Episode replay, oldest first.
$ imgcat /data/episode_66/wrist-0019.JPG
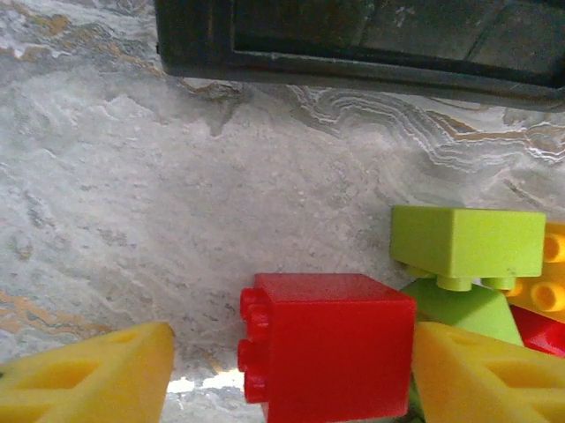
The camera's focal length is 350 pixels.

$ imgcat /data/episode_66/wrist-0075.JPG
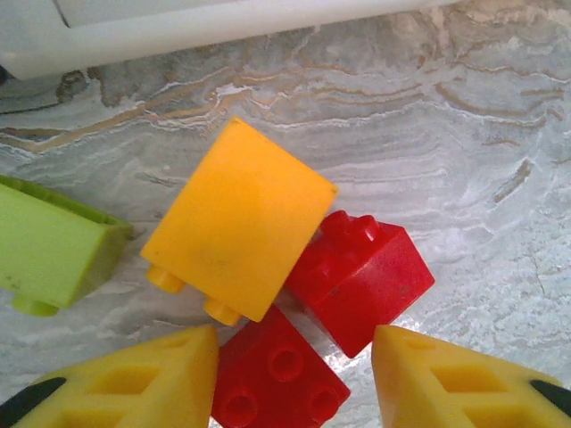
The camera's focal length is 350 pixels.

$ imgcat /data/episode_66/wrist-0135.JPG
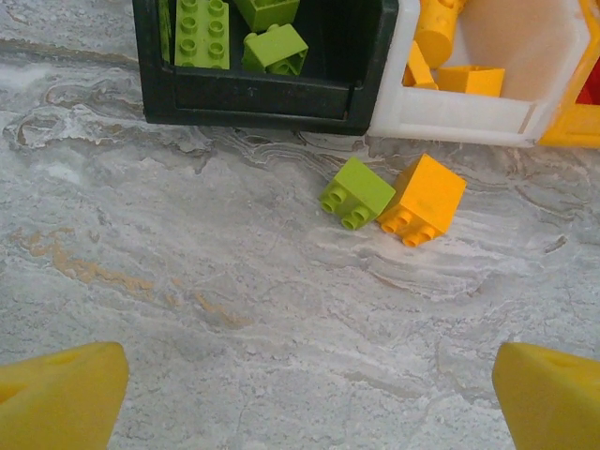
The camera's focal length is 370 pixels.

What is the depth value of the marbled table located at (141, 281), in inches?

The camera is 7.3 inches from the marbled table located at (141, 281).

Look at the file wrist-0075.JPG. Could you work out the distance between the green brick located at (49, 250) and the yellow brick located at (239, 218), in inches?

I get 1.6 inches.

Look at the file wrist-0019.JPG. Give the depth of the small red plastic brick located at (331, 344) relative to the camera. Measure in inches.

It's 3.3 inches away.

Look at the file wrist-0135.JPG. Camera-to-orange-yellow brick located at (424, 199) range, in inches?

I'd estimate 8.1 inches.

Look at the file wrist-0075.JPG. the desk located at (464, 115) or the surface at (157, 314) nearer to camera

The surface at (157, 314) is closest.

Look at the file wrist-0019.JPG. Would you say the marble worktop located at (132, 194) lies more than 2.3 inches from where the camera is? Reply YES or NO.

YES

